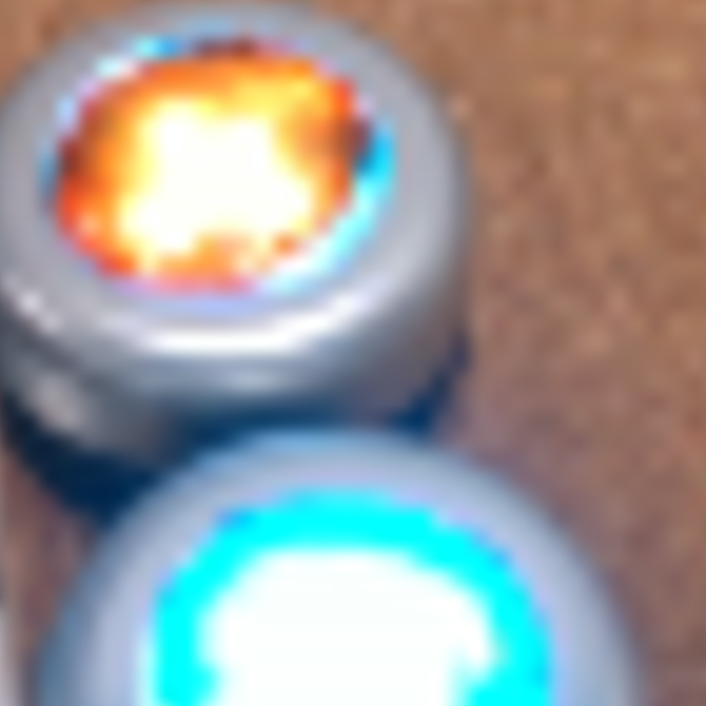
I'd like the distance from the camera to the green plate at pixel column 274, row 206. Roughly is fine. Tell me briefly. I can't find the green plate in this picture.
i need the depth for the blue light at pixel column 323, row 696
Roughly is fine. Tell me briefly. The blue light at pixel column 323, row 696 sits about 0.22 m away.
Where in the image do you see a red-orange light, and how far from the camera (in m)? column 186, row 186, 0.26 m
